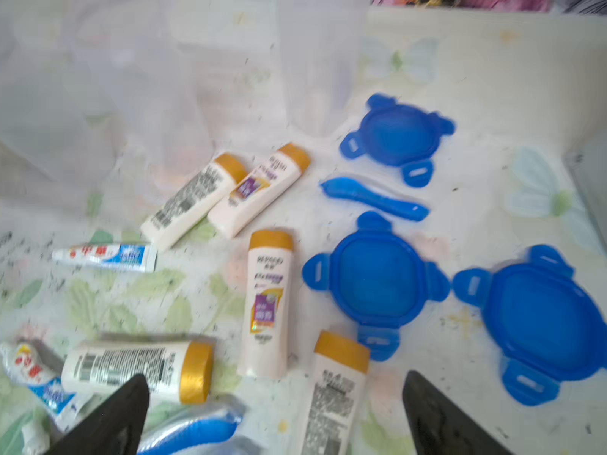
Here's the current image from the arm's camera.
Prompt: When you look at this photo, can you tell me which of the two, the point at x=457, y=369 or the point at x=6, y=208, is positioned farther away from the camera that took it?
Response: The point at x=6, y=208.

Prompt: What's the camera depth reading for the point at x=568, y=287?
Response: 9.4in.

Prompt: Would you say the point at x=352, y=314 lies more than 6in from where the camera is?
Response: Yes.

Prompt: Camera-to-point at x=9, y=100 range?
Response: 13.5in.

Prompt: Tell me how far into the scene the point at x=475, y=352 sits, measured from the camera.
Response: 8.8in.

Prompt: Camera-to-point at x=390, y=296 range?
Response: 9.2in.

